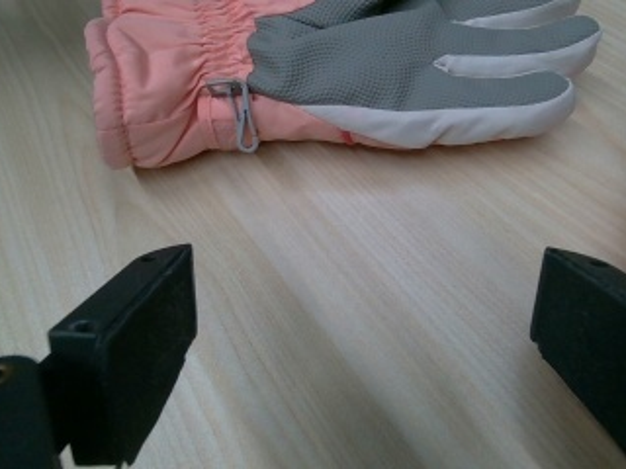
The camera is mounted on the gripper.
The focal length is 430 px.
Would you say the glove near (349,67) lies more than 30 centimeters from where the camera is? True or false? false
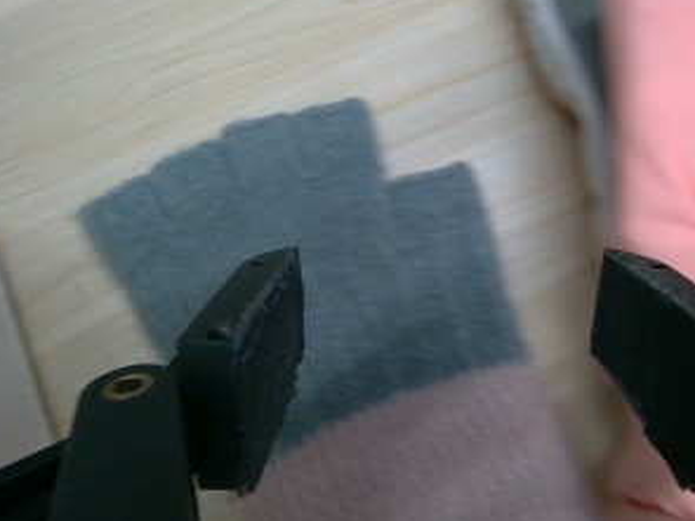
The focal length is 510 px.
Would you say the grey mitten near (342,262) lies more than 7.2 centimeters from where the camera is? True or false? true
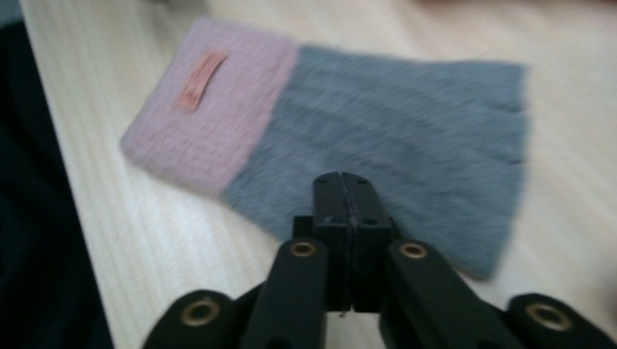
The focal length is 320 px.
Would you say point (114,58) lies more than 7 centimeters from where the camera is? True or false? true
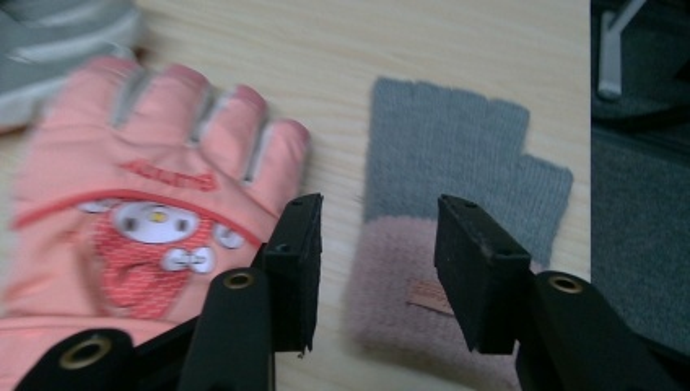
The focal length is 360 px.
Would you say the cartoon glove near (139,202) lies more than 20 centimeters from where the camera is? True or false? false
